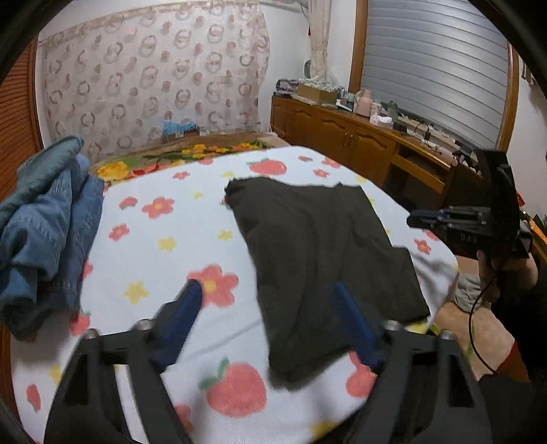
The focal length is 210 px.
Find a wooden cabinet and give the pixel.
359,143
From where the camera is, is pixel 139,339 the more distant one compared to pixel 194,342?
no
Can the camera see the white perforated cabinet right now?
no
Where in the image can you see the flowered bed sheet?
164,239
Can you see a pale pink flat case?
no
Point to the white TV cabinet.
not in frame
